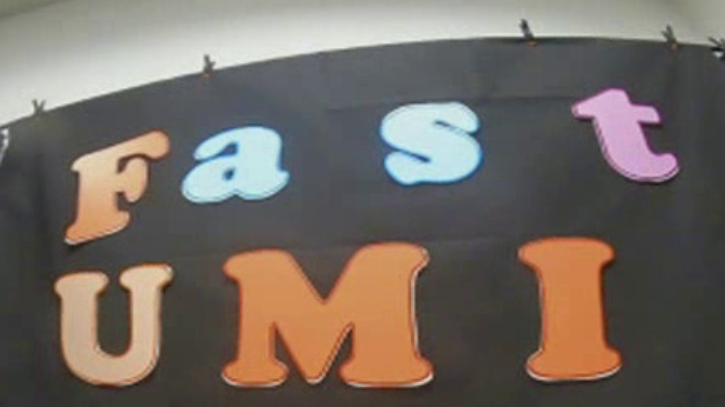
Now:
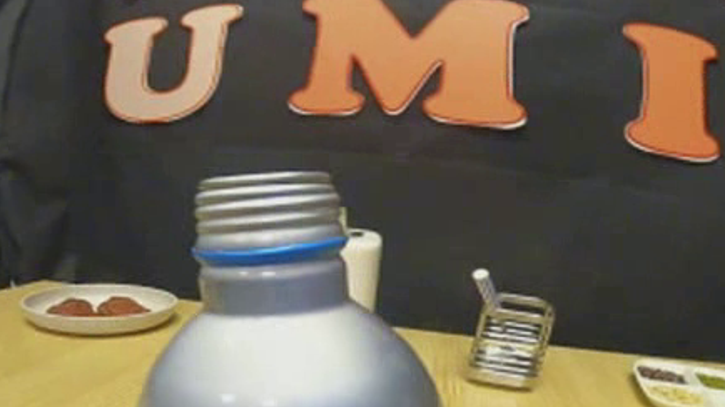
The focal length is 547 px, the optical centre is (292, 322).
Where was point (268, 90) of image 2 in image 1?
[203, 360]
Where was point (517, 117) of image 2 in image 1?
[423, 374]
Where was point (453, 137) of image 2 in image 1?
[369, 399]
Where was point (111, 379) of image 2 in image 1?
out of view
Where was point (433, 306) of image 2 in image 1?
out of view
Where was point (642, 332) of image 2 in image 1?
out of view
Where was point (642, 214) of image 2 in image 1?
out of view
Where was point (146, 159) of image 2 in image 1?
out of view
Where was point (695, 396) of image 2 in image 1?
out of view
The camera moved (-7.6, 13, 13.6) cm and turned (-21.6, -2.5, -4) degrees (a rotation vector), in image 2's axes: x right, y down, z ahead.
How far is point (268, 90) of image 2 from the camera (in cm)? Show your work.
In image 1: (203, 360)
Lens distortion: too large to triangulate
Depth by eye ≈ 84.7 cm
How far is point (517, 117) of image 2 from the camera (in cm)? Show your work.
In image 1: (423, 374)
Lens distortion: too large to triangulate
Depth by eye ≈ 73.6 cm
